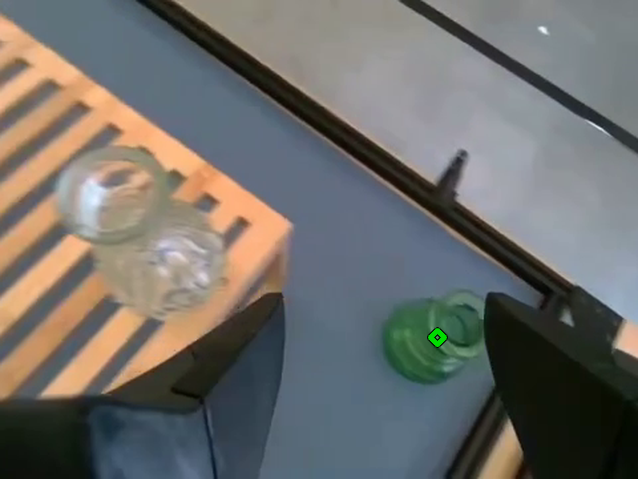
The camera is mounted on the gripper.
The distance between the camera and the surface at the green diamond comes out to 30.0 cm.
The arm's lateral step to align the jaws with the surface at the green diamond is 5.5 cm to the right.
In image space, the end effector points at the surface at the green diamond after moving down.
